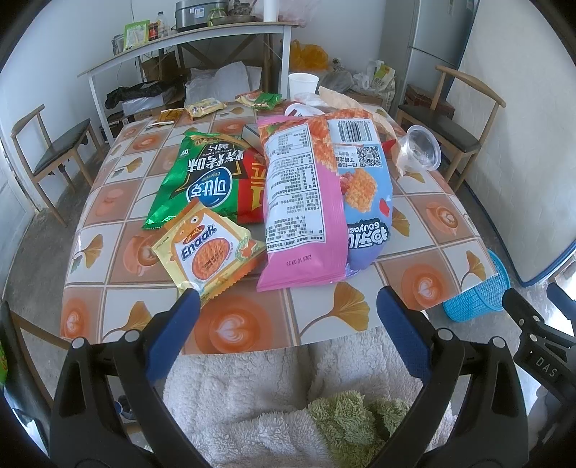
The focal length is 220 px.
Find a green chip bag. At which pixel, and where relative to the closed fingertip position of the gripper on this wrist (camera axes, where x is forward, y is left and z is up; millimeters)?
(205, 180), offset (110, 97, 91)

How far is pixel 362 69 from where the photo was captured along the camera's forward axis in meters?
1.729

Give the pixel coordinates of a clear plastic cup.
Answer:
(419, 148)

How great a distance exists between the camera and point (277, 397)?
16.6cm

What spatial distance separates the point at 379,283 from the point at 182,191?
243mm

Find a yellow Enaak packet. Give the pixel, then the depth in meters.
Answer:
(209,256), 0.191 meters

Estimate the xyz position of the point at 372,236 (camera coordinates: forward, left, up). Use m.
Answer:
(0.182, -0.071, -0.007)

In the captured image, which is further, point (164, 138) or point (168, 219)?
point (164, 138)

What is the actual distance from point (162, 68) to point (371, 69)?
187.2cm

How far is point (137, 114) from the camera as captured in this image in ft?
3.194

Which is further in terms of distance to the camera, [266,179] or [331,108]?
[331,108]

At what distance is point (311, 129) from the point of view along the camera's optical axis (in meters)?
0.200

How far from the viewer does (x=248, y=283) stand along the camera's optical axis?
0.199 metres

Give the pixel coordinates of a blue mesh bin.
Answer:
(478, 299)

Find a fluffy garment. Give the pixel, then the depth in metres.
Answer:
[274, 403], 0.160 metres

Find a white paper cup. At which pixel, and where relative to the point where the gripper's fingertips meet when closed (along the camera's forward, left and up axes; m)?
(302,85), offset (0.303, -0.031, 0.366)

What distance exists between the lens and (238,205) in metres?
0.236

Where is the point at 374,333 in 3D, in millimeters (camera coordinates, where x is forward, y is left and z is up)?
(208, -92, -114)

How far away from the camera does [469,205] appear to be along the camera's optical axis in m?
1.050

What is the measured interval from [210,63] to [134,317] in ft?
6.412

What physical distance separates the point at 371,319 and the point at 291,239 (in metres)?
0.104

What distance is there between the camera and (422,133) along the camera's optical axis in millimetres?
303

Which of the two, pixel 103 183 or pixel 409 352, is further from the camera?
pixel 103 183
